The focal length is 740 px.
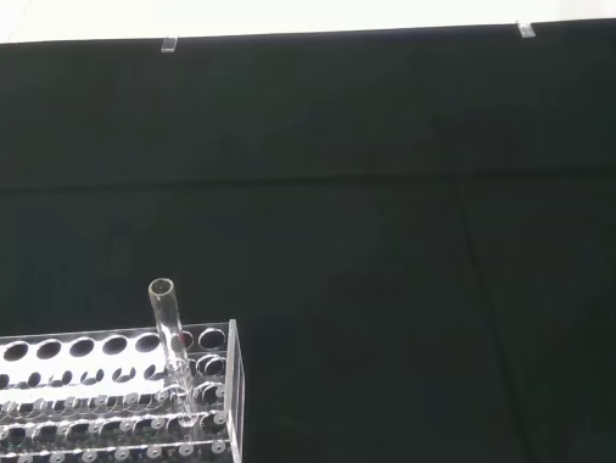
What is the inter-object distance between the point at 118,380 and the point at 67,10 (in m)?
2.122

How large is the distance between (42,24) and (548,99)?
1874 millimetres

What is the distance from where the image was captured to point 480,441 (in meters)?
0.561

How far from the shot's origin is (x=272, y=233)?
738mm

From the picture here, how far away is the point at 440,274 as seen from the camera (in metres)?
0.688

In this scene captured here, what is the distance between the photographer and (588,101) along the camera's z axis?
2.930ft

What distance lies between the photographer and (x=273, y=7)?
238.8 cm

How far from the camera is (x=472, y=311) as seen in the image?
0.655 metres

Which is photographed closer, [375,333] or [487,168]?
[375,333]

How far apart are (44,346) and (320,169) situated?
360mm

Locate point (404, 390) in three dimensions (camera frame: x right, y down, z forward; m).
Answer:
(0.078, 0.128, 0.597)

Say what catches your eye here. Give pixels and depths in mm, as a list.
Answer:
- rack [84,402]: 549 mm
- test tube [171,335]: 517 mm

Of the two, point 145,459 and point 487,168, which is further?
point 487,168

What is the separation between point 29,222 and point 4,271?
6.8 centimetres

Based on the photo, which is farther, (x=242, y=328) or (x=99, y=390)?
(x=242, y=328)

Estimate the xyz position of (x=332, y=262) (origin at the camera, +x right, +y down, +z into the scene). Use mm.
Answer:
(24, 30, 705)

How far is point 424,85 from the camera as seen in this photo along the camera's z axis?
0.931 metres

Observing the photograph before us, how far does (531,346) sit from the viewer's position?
62.4cm
